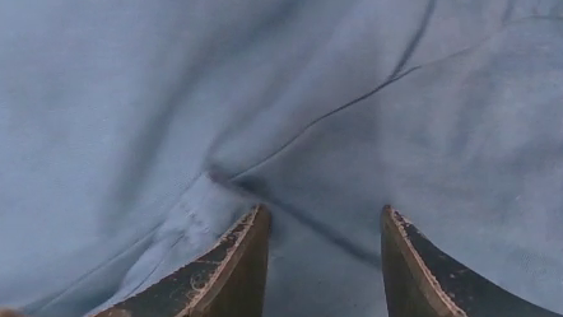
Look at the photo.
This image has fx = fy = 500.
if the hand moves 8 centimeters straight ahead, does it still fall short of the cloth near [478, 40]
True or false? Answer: False.
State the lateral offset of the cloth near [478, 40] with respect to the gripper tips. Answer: Right by 4.9 centimeters.
